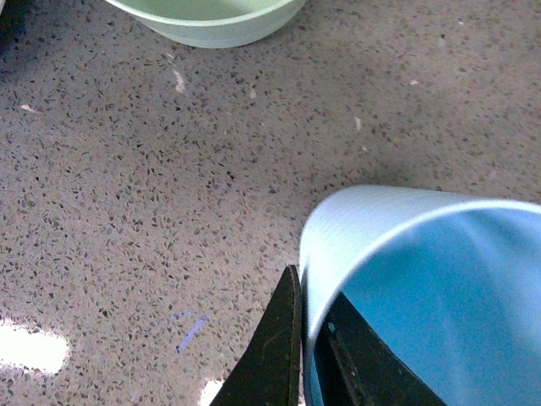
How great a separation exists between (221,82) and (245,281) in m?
0.095

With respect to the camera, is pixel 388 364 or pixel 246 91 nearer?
pixel 388 364

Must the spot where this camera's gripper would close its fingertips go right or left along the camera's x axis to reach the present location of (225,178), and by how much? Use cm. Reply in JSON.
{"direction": "left", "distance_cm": 3.0}

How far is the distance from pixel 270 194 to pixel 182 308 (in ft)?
0.225

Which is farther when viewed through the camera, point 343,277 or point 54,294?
point 54,294

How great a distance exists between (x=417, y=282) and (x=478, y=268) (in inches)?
1.17

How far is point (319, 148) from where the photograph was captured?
163 mm

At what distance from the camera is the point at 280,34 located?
0.161 meters

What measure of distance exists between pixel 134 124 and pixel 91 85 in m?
0.027

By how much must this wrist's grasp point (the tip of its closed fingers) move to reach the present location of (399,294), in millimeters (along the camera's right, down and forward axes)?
(47, 16, 43)

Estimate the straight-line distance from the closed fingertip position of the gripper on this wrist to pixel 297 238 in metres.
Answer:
0.062

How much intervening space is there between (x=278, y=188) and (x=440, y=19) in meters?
0.117

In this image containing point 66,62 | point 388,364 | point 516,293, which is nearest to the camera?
point 388,364

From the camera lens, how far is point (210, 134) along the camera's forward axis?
16.0 cm

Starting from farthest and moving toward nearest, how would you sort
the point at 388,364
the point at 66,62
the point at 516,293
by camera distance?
1. the point at 66,62
2. the point at 516,293
3. the point at 388,364

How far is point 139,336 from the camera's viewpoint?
0.159 meters

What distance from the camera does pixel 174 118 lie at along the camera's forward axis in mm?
159

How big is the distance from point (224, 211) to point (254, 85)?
2.42 inches

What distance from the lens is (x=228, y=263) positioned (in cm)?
16.1

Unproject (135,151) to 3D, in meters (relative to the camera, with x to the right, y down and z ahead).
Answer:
(-0.063, -0.026, 0.158)

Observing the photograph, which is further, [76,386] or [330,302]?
[76,386]

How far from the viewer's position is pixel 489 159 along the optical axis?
0.551 ft

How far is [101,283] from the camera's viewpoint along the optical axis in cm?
15.8

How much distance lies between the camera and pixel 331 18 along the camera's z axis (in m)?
0.163

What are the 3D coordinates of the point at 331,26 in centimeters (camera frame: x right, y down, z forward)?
(3.0, -8.8, 16.3)

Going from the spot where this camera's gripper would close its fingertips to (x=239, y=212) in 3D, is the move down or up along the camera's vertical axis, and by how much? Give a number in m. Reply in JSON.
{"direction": "up", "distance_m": 0.019}

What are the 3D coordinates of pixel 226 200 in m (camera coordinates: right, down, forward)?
(-0.021, -0.003, 0.161)
